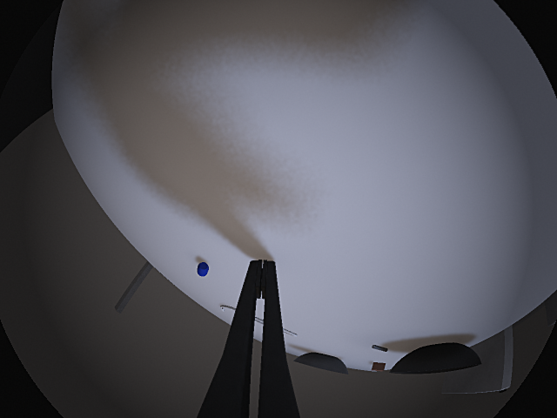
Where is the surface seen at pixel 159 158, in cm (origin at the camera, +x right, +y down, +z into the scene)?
(-5.7, -2.4, 7.5)

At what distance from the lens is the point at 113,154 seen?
0.313 feet

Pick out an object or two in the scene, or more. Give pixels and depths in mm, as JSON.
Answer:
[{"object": "bowl", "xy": [427, 351], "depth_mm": 111}, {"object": "plug", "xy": [203, 269], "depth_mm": 138}, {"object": "block", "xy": [378, 367], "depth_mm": 298}]

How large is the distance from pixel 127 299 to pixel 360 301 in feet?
8.326

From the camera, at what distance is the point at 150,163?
8.1 cm

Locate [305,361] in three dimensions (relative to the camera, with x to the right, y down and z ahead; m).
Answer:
(0.069, 0.382, 0.353)

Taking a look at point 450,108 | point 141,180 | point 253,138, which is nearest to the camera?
point 450,108

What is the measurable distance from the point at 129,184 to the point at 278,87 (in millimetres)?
141

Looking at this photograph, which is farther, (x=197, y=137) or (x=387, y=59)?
(x=197, y=137)

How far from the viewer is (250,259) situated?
0.104 meters

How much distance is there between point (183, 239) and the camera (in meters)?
0.133

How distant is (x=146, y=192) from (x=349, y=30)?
0.451 ft

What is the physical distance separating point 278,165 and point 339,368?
0.511m

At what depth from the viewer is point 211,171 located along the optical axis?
0.066 m

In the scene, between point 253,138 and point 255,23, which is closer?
point 255,23

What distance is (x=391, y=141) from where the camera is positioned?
0.117ft

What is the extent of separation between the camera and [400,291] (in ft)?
0.237

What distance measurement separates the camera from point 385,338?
13.5cm
